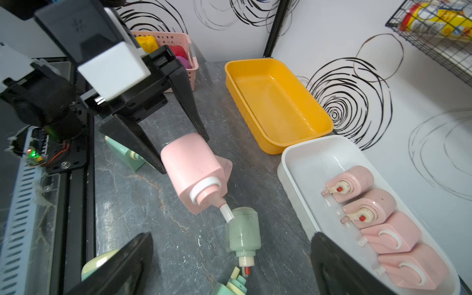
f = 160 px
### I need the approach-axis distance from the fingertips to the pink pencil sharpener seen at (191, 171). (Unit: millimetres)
78 millimetres

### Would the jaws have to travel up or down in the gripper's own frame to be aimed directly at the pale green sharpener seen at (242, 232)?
Down

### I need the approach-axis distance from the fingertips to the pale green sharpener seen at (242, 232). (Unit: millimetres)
124 millimetres

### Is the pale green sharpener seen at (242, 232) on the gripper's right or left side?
Right

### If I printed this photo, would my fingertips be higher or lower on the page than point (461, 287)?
Higher

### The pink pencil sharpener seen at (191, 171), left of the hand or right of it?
Left

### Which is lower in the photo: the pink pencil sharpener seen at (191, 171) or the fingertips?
The fingertips

